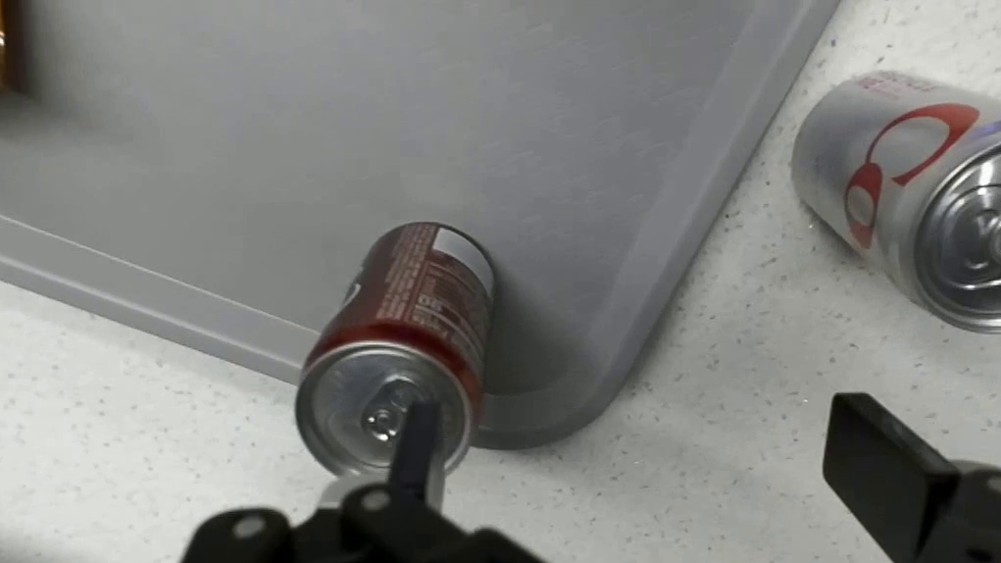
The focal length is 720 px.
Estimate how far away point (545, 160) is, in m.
0.281
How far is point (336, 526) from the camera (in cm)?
11.4
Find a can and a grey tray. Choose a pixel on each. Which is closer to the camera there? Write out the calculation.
Can: at (962, 182), depth ≈ 17.9 cm
Grey tray: at (174, 187), depth ≈ 29.3 cm
Compare the depths: 17.9 < 29.3
Closer: can
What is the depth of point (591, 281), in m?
0.304
